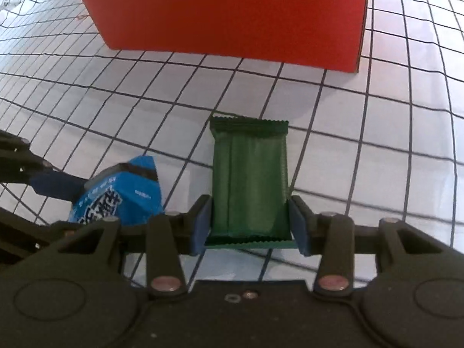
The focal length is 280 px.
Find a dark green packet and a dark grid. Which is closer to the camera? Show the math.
Dark green packet: pixel (249, 160), depth ≈ 15.9 cm
Dark grid: pixel (46, 31), depth ≈ 39.4 cm
Compare the depths: 15.9 < 39.4
Closer to the camera: dark green packet
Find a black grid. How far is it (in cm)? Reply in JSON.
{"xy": [48, 82], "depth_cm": 29.5}
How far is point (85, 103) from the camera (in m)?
0.257
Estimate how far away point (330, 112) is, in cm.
21.1
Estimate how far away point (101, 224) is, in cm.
8.0
